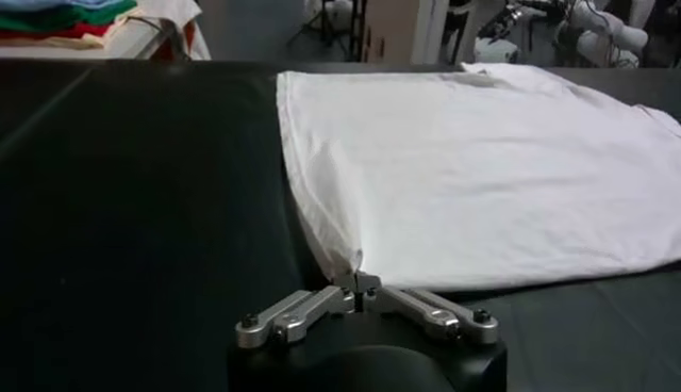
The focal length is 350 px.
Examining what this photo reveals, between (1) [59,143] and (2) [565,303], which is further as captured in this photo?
(1) [59,143]

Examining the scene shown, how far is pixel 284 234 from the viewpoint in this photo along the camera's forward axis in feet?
1.003

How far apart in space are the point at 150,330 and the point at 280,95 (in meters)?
0.360

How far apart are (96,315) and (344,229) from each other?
0.613 ft

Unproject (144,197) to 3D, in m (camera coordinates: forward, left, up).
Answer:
(0.332, 0.188, 0.000)

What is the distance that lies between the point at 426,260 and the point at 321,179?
12.8 cm

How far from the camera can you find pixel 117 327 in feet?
0.769

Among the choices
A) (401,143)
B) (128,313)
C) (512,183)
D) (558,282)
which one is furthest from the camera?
(401,143)

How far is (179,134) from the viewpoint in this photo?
41.6 centimetres

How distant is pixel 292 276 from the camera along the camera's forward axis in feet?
0.896

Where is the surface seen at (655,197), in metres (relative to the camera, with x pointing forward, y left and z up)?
(0.360, -0.327, 0.000)

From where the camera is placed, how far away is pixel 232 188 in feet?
1.146

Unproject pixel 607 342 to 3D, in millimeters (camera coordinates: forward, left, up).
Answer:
(243, -187, -102)

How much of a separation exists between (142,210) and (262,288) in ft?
0.480

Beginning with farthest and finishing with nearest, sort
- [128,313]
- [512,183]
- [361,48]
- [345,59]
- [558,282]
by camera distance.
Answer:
[345,59] → [361,48] → [512,183] → [558,282] → [128,313]

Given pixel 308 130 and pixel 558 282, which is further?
pixel 308 130

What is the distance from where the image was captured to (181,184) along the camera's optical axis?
1.146 ft

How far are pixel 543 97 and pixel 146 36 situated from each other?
758mm

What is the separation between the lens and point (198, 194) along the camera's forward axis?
340 mm

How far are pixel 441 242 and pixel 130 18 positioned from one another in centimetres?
83.2

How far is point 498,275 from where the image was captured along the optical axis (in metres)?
0.277

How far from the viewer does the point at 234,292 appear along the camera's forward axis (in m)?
0.260

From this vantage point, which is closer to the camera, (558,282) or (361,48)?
(558,282)
